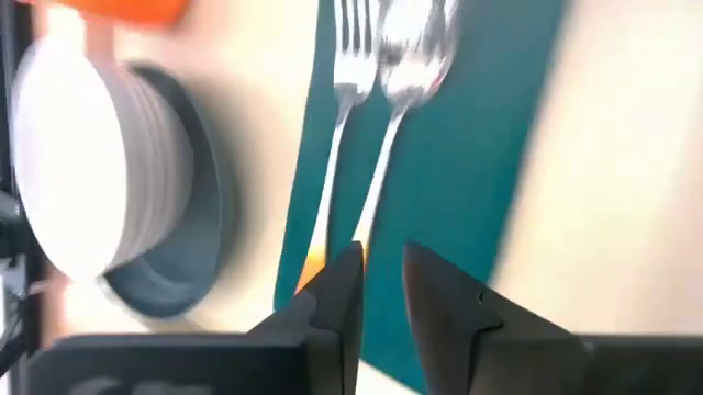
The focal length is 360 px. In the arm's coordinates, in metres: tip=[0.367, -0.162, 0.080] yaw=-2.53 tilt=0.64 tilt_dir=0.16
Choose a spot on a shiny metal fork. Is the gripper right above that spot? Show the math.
Shiny metal fork: at (342, 76)
Spot straight below the gripper: (460, 219)
Gap right in the image ≈ -0.069 m
Gap up in the image ≈ 0.078 m
Image right, in the arm's axes = (cos(yaw), sin(yaw)) = (cos(-2.53), sin(-2.53)) = (-0.819, -0.574)
Image up, in the arm's axes = (-sin(yaw), cos(yaw)) = (0.574, -0.819)
Move = gap right · image right + gap up · image up = -0.069 · (-0.819, -0.574) + 0.078 · (0.574, -0.819) = (0.101, -0.024) m
Goal = tip + move = (0.367, -0.162) + (0.101, -0.024) = (0.468, -0.186) m
Distance to move = √(0.101² + (-0.024)²) = 0.104 m
Lined up (within 0.02 m)? 0.104 ≥ 0.02, so no
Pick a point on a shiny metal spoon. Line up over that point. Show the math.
Shiny metal spoon: at (412, 55)
Spot straight below the gripper: (460, 219)
Gap right in the image ≈ -0.026 m
Gap up in the image ≈ 0.083 m
Image right, in the arm's axes = (cos(yaw), sin(yaw)) = (cos(-2.53), sin(-2.53)) = (-0.819, -0.574)
Image up, in the arm's axes = (-sin(yaw), cos(yaw)) = (0.574, -0.819)
Move = gap right · image right + gap up · image up = -0.026 · (-0.819, -0.574) + 0.083 · (0.574, -0.819) = (0.069, -0.053) m
Goal = tip + move = (0.367, -0.162) + (0.069, -0.053) = (0.436, -0.215) m
Distance to move = √(0.069² + (-0.053)²) = 0.087 m
Already lined up (within 0.02 m)? 0.087 ≥ 0.02, so no
